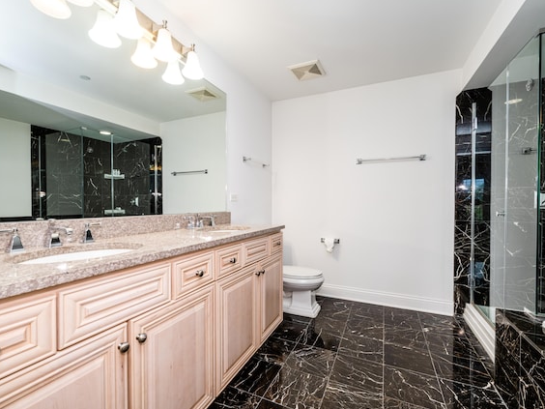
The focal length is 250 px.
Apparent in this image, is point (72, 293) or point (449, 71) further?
point (449, 71)

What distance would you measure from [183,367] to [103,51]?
5.42 ft

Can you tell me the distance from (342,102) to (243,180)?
1.39 m

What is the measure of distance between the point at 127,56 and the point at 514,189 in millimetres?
2826

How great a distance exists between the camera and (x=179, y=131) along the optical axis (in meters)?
1.85

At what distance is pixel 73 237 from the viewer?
1.15 meters

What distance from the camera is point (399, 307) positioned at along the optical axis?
2515 millimetres

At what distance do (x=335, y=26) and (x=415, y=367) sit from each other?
2335mm

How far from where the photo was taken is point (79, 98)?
125 centimetres

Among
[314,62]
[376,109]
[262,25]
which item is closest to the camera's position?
[262,25]

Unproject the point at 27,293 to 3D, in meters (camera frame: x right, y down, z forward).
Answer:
(-0.60, 0.22, 0.61)

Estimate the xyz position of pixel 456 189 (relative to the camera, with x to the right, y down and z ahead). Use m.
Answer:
(1.69, -0.13, 2.33)

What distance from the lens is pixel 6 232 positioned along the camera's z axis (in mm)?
950

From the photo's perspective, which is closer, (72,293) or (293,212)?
(72,293)

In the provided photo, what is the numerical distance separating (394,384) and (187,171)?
192 centimetres

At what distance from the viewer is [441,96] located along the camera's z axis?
7.89 feet

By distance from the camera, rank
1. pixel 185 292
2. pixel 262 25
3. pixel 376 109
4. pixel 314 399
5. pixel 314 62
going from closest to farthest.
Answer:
1. pixel 185 292
2. pixel 314 399
3. pixel 262 25
4. pixel 314 62
5. pixel 376 109

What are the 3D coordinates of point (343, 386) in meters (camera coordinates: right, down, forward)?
(0.40, 1.04, 1.44)

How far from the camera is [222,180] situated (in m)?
2.19

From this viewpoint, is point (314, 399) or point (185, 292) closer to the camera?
point (185, 292)

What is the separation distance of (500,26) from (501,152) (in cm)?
101

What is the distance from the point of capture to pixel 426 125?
245 cm

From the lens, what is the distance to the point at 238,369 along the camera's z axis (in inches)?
58.4
